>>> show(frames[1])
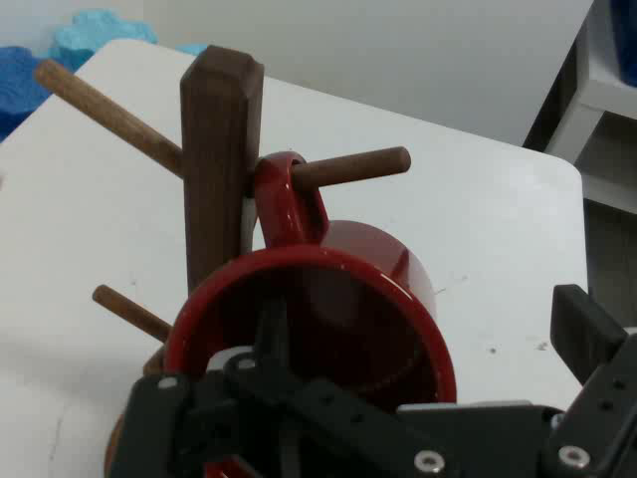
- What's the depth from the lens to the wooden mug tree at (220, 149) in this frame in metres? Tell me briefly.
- 0.187m, roughly.
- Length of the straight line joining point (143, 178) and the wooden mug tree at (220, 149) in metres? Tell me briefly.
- My estimate is 0.406m.
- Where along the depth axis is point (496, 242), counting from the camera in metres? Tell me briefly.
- 0.589m, roughly.
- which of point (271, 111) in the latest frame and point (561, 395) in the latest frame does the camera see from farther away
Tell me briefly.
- The farther one is point (271, 111) in the latest frame.
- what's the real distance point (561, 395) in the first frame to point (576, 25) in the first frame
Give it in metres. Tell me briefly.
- 0.653m or so.
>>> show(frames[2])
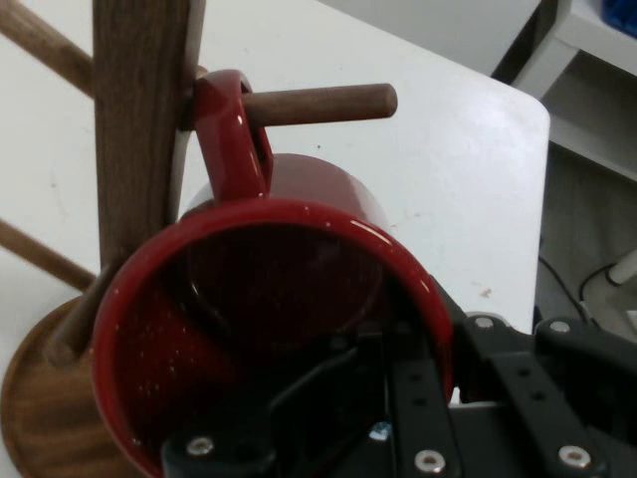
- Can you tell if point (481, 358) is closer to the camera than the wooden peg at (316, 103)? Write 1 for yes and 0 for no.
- 1
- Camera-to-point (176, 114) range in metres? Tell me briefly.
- I'd say 0.150m.
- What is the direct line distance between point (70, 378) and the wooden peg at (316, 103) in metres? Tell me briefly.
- About 0.277m.
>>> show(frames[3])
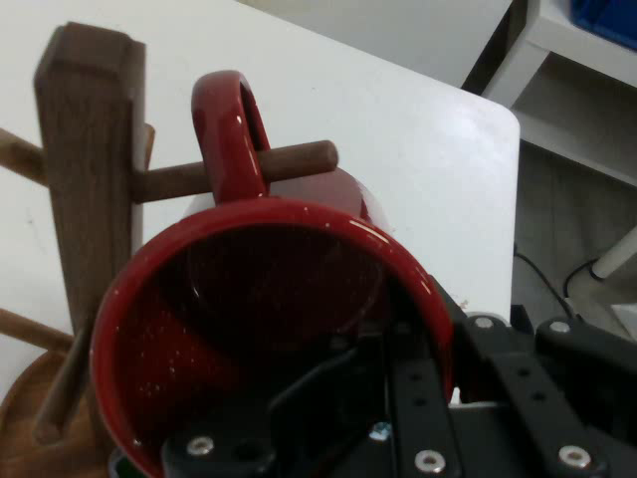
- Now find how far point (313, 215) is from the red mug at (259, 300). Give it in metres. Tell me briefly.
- Around 0.083m.
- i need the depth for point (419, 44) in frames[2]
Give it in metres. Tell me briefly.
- Roughly 1.028m.
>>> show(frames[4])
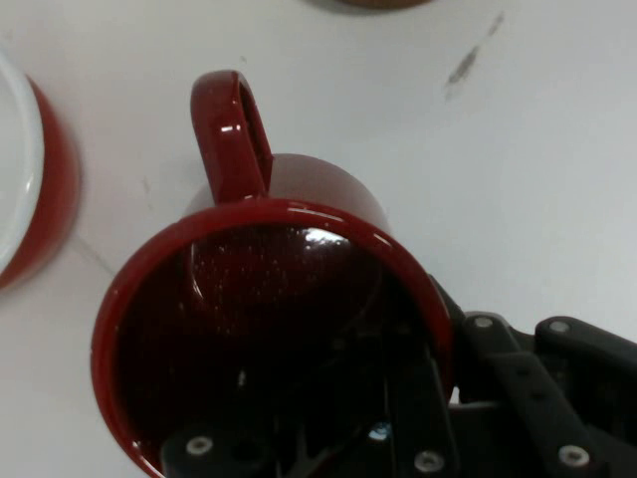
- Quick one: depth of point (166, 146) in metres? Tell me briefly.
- Point (166, 146) sits about 0.307m away.
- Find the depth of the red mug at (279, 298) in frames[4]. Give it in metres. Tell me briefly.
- I'd estimate 0.212m.
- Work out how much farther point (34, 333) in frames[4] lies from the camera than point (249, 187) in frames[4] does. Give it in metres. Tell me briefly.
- Depth difference is 0.164m.
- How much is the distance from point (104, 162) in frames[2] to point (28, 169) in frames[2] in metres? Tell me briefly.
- 0.313m or so.
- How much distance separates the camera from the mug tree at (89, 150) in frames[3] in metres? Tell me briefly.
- Depth: 0.148m.
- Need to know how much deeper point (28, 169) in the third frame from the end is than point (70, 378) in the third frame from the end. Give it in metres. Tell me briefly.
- Depth difference is 0.074m.
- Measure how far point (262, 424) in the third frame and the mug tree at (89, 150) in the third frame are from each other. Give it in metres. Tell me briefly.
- They're about 0.080m apart.
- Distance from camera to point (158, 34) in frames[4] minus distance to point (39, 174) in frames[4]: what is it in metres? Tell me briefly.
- Point (158, 34) in frames[4] is farther by 0.043m.
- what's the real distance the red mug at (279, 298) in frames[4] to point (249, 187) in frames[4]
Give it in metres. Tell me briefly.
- The distance is about 0.071m.
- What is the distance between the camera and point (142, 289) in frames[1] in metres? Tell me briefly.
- Roughly 0.486m from the viewpoint.
